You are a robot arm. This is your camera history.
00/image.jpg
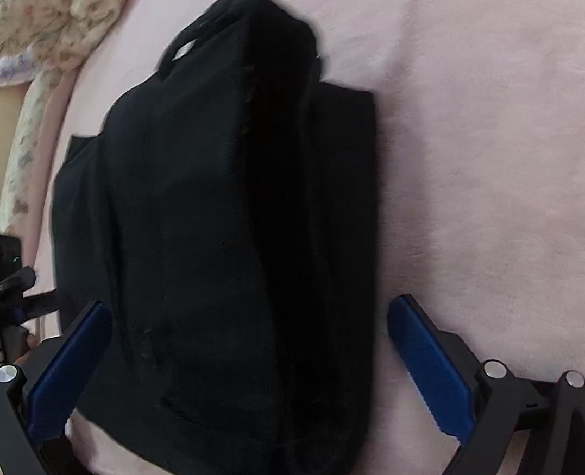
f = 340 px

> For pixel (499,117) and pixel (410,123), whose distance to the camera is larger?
pixel (410,123)
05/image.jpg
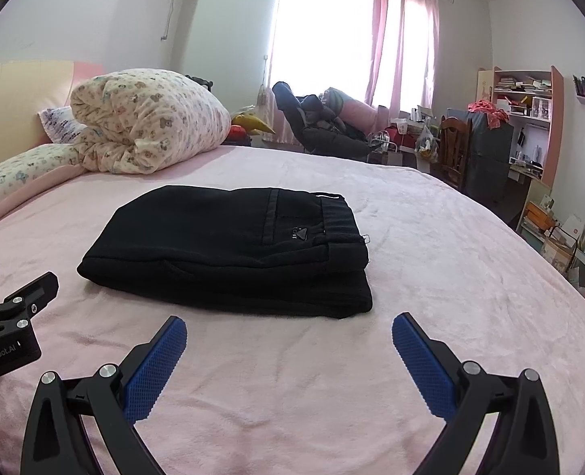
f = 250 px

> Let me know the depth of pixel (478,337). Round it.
about 21 cm
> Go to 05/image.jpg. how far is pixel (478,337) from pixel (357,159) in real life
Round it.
about 158 cm
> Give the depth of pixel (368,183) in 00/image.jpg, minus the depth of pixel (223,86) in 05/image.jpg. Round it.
-198 cm
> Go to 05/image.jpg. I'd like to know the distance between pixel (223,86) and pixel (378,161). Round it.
about 165 cm
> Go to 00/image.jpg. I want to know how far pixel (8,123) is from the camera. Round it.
about 85 cm
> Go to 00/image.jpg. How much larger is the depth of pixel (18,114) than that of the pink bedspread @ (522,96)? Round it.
about 79 cm
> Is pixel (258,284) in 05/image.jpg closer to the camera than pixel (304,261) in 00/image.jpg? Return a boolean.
false
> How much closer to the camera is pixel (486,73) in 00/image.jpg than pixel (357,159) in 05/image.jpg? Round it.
153 cm
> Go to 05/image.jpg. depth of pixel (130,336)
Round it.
about 17 cm
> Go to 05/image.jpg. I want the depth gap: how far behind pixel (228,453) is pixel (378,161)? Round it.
about 172 cm
